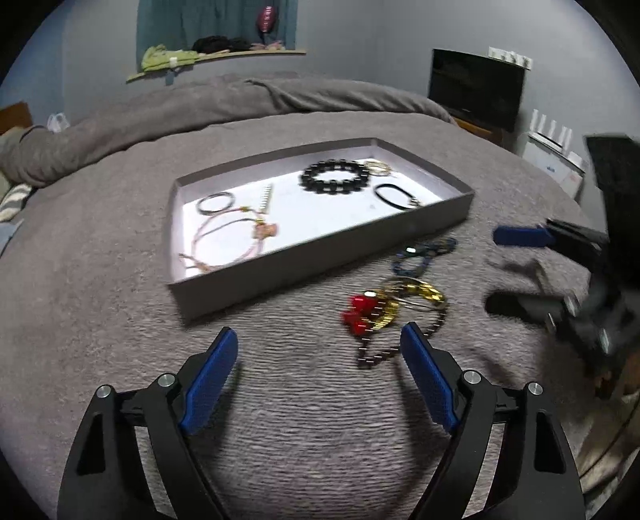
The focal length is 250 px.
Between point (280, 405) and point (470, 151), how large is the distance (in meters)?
0.632

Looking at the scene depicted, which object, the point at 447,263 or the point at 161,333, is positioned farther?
the point at 447,263

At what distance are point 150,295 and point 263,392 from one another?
124 mm

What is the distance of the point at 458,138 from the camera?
0.562m

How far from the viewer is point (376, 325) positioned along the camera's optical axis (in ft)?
0.475

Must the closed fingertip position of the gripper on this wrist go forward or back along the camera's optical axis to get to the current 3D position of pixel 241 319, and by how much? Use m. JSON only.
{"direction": "forward", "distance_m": 0.022}

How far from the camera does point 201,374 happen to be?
0.077m

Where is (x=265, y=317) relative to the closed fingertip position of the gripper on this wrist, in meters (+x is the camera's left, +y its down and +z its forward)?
(0.035, -0.001, 0.023)

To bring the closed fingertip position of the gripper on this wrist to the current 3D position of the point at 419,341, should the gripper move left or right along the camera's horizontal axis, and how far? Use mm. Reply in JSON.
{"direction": "right", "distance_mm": 43}

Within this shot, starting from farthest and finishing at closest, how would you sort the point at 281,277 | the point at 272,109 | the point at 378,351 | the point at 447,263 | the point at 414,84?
the point at 414,84 → the point at 272,109 → the point at 447,263 → the point at 281,277 → the point at 378,351

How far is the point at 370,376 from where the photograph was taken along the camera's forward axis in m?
0.122

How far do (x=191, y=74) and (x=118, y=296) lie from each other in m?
2.227

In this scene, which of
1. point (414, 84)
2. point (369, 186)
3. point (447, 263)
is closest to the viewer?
point (447, 263)

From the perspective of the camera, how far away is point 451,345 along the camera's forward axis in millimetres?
132

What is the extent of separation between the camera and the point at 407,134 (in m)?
0.513

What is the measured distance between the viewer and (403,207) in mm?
246

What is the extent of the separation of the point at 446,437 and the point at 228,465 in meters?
0.105

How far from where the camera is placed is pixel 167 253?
0.506 ft

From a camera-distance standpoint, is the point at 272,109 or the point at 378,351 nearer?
the point at 378,351

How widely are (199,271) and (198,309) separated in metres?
0.047

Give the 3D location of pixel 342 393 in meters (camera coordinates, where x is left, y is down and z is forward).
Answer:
(-0.011, 0.065, 0.114)

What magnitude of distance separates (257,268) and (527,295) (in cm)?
15.2

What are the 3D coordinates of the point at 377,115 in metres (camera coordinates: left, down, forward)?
(-0.180, -0.476, 0.667)

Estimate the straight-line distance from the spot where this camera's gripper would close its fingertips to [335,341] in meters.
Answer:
0.017

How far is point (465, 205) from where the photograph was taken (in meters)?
0.221

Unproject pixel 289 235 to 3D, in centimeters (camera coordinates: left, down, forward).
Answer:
(2.7, -2.6, 21.7)

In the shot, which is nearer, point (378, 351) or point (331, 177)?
point (378, 351)
